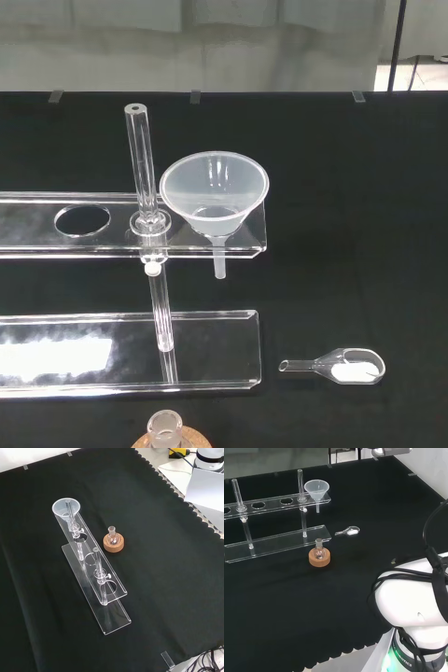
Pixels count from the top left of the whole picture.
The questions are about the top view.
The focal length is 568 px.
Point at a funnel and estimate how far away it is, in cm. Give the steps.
Pixel: (215, 191)
Edge pixels: (161, 181), (243, 222)
Apparent size = √((243 − 161)² + (222 − 181)²) = 92 px
Real size ≈ 7.6 cm
Depth = focal length × real size ÷ apparent size = 568 × 7.6 ÷ 92 = 46.9 cm
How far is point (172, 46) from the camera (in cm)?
122.8
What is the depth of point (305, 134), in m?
0.937
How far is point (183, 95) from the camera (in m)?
1.023
